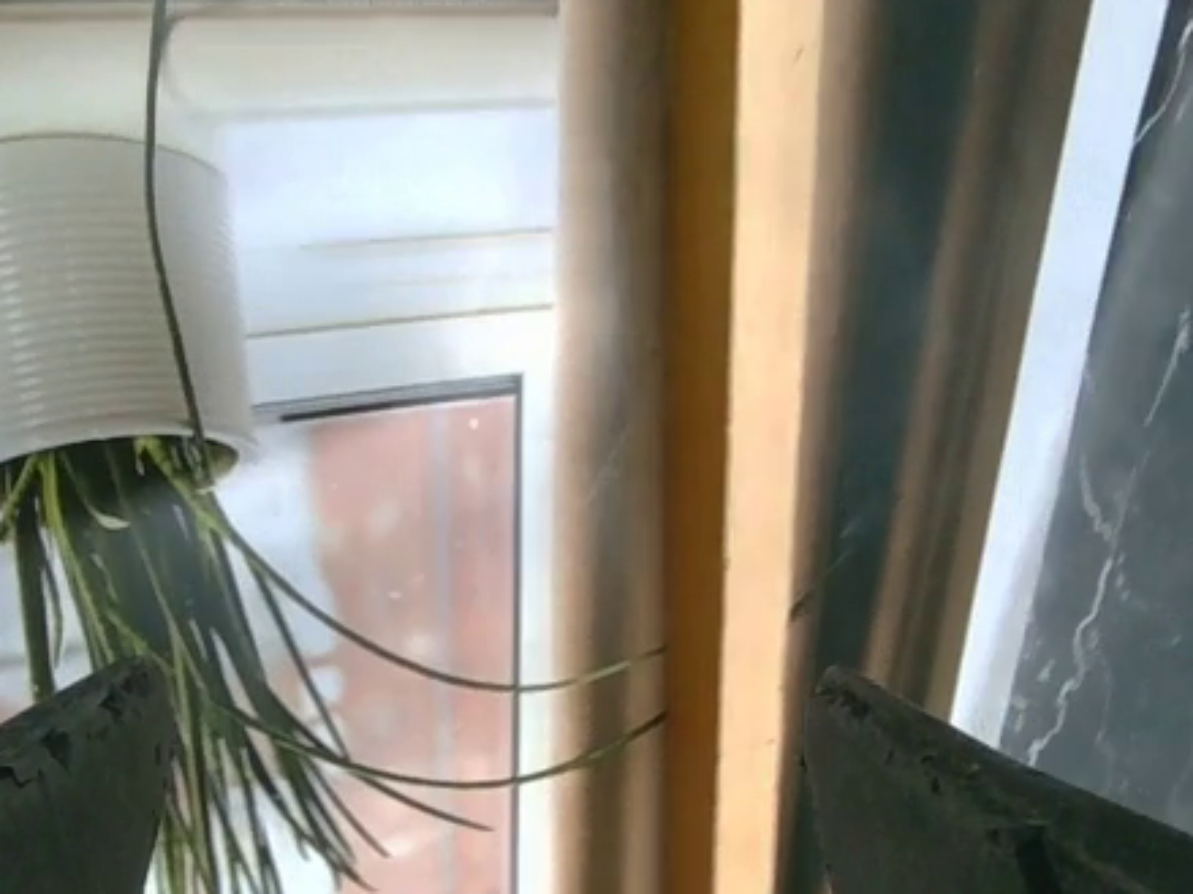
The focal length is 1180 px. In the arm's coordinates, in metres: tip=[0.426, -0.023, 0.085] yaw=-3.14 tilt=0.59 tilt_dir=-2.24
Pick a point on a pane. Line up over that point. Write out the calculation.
Pane: pixel (373, 493)
Going straight down, the gripper lands at: (347, 507)
Error right in the picture ≈ 0.005 m
Error up in the picture ≈ 0.001 m
Picture right, in the arm's axes = (cos(yaw), sin(yaw)) = (cos(-3.14), sin(-3.14)) = (-1.000, -0.002)
Picture up, in the arm's axes = (-sin(yaw), cos(yaw)) = (0.002, -1.000)
Move = error right * picture right + error up * picture up = 0.005 * (-1.000, -0.002) + 0.001 * (0.002, -1.000) = (-0.005, -0.001) m
Goal = tip + move = (0.426, -0.023) + (-0.005, -0.001) = (0.421, -0.024) m
Distance to move = sqrt((-0.005)^2 + (-0.001)^2) = 0.005 m
Lined up to begin with (within 0.02 m)? 0.005 < 0.02, so yes
